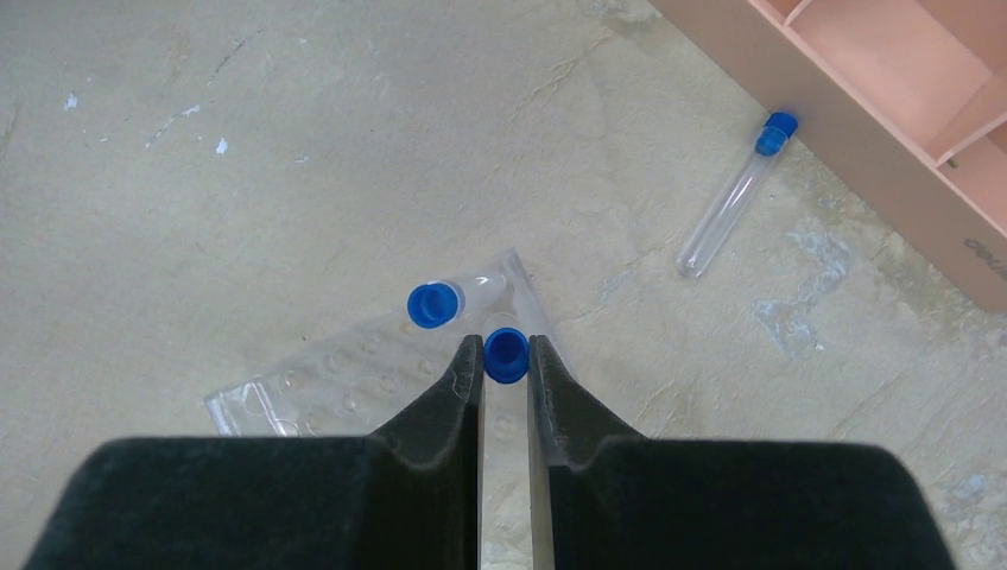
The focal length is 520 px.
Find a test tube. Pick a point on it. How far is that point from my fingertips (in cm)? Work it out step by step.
Where the fingertips would meet: pixel (507, 346), depth ≈ 15.0 cm
Test tube: pixel (722, 216), depth ≈ 23.4 cm
Forward = object depth − fingertip depth = 23.4 − 15.0 = 8.4 cm
Right of the fingertips ≈ 9.7 cm
Down from the fingertips ≈ -5.0 cm
Total distance = √(forward² + right² + down²) = √(8.4² + 9.7² + (-5.0)²) = 13.8 cm
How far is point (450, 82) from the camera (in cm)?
23.5
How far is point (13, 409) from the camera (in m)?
0.227
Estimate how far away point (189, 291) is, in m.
0.230
